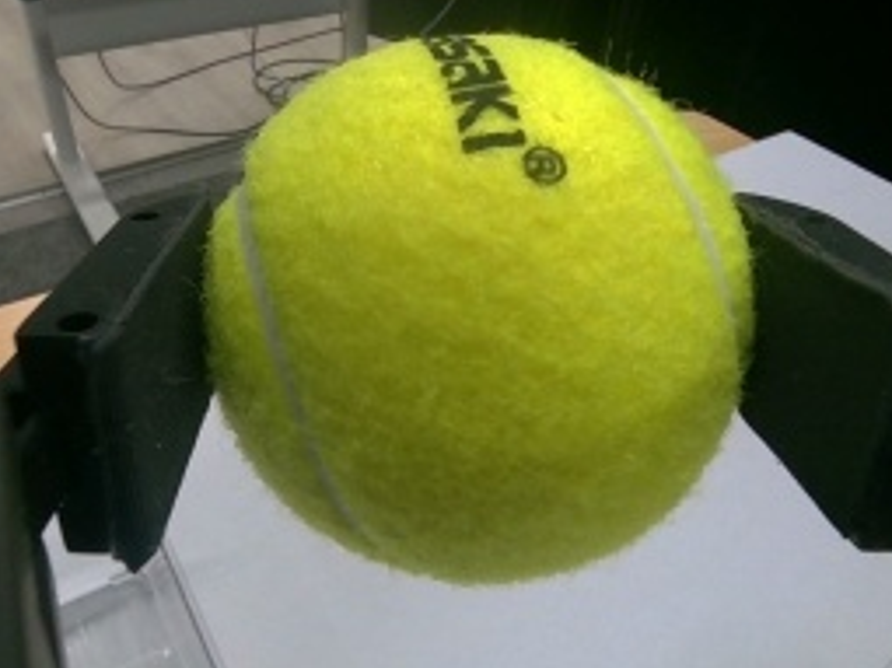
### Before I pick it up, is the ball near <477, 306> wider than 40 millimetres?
yes

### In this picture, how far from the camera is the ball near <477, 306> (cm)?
7.9

